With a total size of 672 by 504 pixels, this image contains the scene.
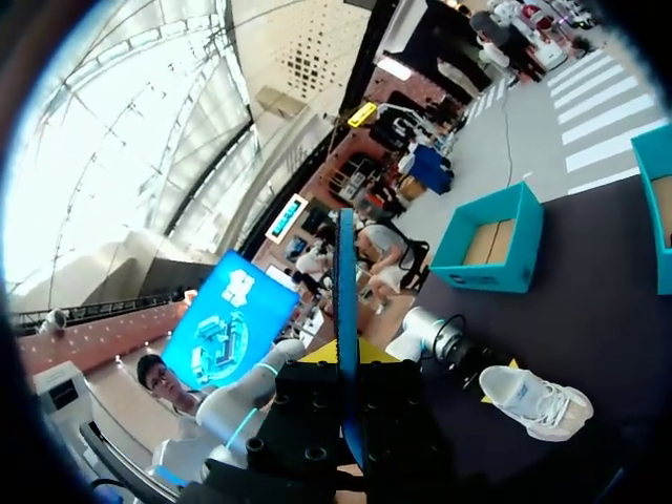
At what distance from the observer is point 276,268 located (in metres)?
6.564

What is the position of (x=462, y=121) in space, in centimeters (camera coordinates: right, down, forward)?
(284.6, -349.3, 431.3)

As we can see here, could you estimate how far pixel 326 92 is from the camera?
5.159 meters

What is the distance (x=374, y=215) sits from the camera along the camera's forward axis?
208.51 inches

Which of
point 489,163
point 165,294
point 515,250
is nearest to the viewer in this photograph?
point 515,250

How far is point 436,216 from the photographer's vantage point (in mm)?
3279

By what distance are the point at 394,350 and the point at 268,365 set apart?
0.346 metres

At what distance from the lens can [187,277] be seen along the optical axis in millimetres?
5116

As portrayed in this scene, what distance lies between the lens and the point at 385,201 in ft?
16.486

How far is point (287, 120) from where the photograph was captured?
5459mm

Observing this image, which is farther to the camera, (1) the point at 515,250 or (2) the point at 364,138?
(2) the point at 364,138

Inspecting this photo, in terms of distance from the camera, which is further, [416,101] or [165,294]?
[416,101]

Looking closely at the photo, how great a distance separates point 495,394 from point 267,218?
7.342 meters

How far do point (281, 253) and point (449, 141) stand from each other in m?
5.712

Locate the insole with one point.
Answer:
(345, 305)

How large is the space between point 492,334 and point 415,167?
3.293m

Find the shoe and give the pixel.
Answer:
(530, 399)

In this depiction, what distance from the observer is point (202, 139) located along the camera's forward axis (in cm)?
400.2

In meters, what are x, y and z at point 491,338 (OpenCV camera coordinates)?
(0.391, 0.222, 0.493)
